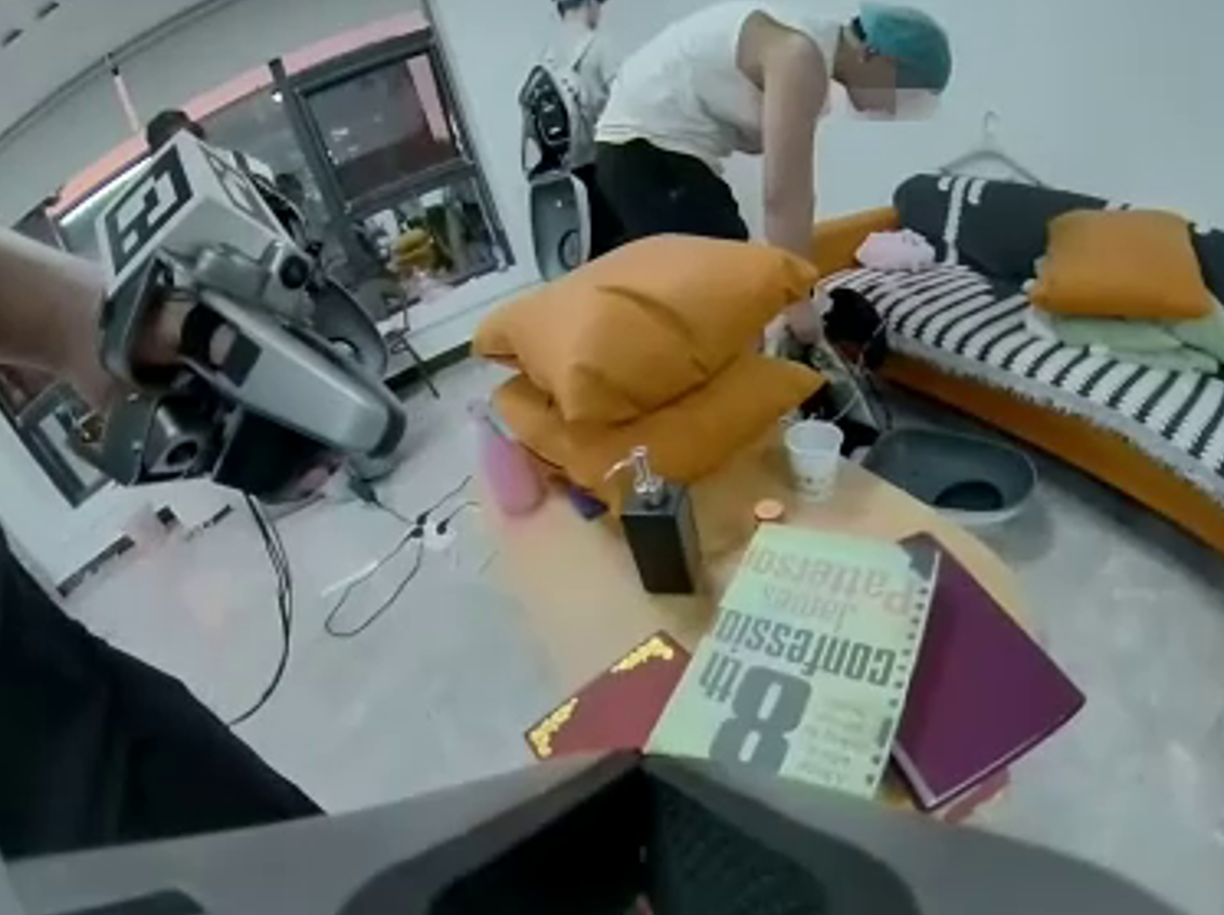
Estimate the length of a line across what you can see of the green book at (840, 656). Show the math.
True span: about 16.1 cm
Edge pixels: (713, 629), (909, 671)
Span in pixels = sqrt((909 - 713)^2 + (671 - 629)^2) = 200 px
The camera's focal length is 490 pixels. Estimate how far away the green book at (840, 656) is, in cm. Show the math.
Distance = focal length * true span / span in pixels = 490 * 16.1 / 200 = 39.4 cm
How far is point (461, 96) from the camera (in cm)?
222.9
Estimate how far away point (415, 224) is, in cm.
263.8
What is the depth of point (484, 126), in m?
2.30
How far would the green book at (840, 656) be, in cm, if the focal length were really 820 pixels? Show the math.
Distance = focal length * true span / span in pixels = 820 * 16.1 / 200 = 66.0 cm
